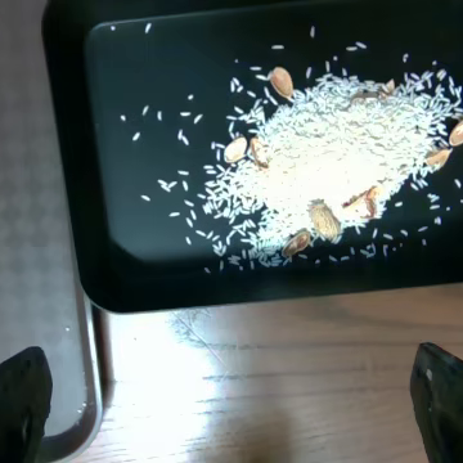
**Question:** How far forward, along the gripper's axis, is the black tray at x=121, y=70 from the tips of the jaws in inches?
**Answer:** 8.2 inches.

**Question:** gripper to the black tray at x=121, y=70: go left or go right?
**Answer:** That's left.

**Question:** How far vertically does the black tray at x=121, y=70 sit from the gripper's forward line, in the gripper's own frame in inches?
**Answer:** Shift 2.1 inches up to line up.

